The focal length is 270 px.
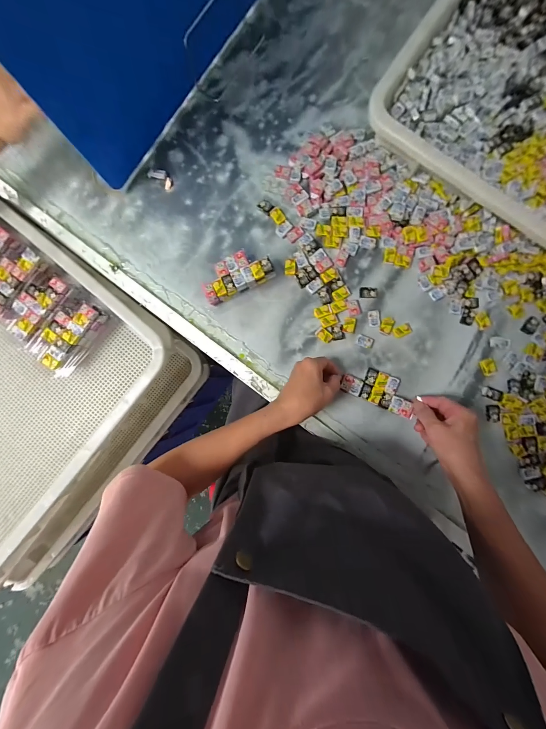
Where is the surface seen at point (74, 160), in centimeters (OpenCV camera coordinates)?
(-34.4, -35.4, 47.7)

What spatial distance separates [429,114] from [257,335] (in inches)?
17.16

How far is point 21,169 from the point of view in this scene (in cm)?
50.0

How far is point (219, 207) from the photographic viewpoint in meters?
0.48

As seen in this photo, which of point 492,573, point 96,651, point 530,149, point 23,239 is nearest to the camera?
point 96,651

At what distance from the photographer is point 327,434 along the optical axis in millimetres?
451

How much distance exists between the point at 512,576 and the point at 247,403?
432mm

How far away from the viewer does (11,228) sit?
47.5 cm

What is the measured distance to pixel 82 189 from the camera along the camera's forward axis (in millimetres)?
494

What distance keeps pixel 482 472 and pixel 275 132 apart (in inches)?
24.16

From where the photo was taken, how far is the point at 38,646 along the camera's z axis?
0.16 meters

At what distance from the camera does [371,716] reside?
6.29 inches

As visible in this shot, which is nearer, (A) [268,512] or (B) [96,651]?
(B) [96,651]

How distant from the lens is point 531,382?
17.24 inches

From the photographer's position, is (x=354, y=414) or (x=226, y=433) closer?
(x=226, y=433)

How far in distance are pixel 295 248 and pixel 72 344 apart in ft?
1.33

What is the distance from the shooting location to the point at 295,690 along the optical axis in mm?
159

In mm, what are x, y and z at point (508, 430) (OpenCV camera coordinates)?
(374, 105, 437)

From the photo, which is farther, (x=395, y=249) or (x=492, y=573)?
(x=395, y=249)

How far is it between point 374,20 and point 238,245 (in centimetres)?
46.2

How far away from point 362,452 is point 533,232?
1.352 ft

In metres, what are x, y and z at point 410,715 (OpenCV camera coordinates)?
(0.081, 0.208, 0.163)

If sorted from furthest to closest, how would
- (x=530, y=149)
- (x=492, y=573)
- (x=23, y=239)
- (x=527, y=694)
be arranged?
1. (x=23, y=239)
2. (x=530, y=149)
3. (x=492, y=573)
4. (x=527, y=694)
